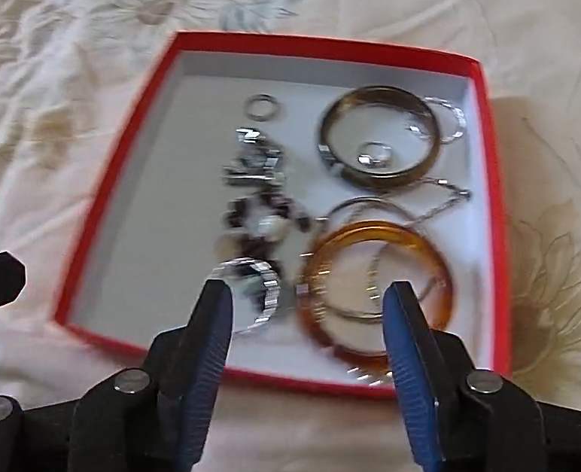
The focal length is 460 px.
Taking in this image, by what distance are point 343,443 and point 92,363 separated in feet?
0.416

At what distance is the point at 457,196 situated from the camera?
0.256 metres

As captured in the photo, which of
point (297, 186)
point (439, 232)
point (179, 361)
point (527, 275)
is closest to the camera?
point (179, 361)

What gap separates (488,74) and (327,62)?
4.54 inches

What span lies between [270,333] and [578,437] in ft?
0.563

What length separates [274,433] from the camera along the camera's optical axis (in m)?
0.194

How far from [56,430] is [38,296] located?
0.204m

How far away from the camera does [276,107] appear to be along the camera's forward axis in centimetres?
29.6

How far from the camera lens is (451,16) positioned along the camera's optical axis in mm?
323

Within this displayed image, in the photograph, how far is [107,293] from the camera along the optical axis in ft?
0.791

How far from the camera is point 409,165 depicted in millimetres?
268

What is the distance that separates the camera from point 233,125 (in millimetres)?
291

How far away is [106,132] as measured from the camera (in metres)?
0.306

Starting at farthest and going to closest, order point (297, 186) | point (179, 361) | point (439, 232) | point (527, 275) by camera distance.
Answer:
point (297, 186), point (439, 232), point (527, 275), point (179, 361)

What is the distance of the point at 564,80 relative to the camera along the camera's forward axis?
0.276m

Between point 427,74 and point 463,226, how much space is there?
106 mm

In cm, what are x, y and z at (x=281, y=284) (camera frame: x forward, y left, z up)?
(23.7, 0.4, -2.5)

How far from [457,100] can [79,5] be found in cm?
36.9

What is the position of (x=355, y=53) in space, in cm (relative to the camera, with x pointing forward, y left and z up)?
(28.0, -4.2, 11.6)

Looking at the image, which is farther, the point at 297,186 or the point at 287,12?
the point at 287,12

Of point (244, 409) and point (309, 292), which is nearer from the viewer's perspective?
point (244, 409)

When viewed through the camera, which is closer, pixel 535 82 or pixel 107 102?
pixel 535 82

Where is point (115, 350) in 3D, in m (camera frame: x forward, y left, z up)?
(0.203, 0.081, -0.055)
